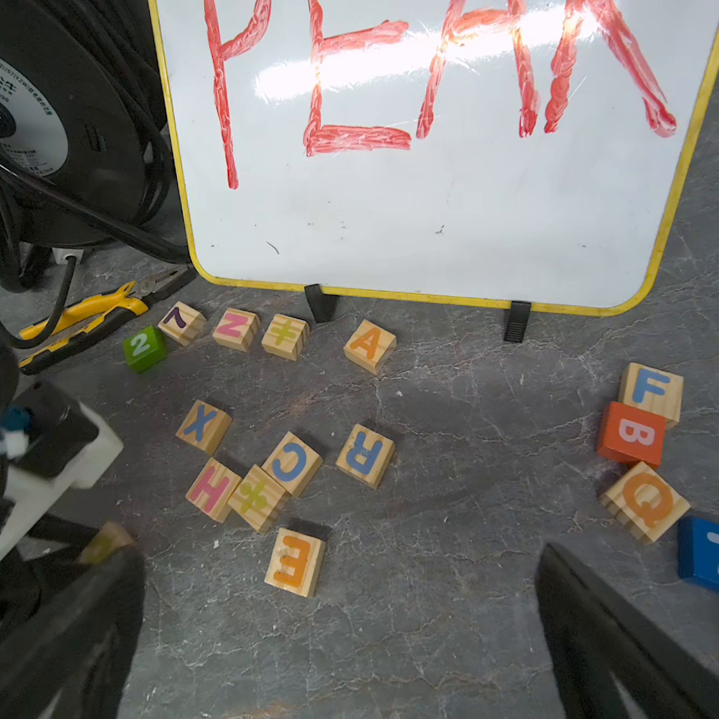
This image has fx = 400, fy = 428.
**Question:** Compare the whiteboard at (476,166) and the sign block at (296,560): which one is farther from the gripper's fingertips?
**Answer:** whiteboard

**Question:** Someone wants to drag the cube at (144,350) to the sign block at (296,560). Do they drag it right or left in the picture?
**Answer:** right

**Question:** Down or up in the picture: which way must the cube at (144,350) go to end up at the whiteboard at (476,166)?
**Answer:** up

**Question:** Is it true that advancing the gripper 4.7 in would make its fingertips undershoot the cube at (144,350)?
**Answer:** yes

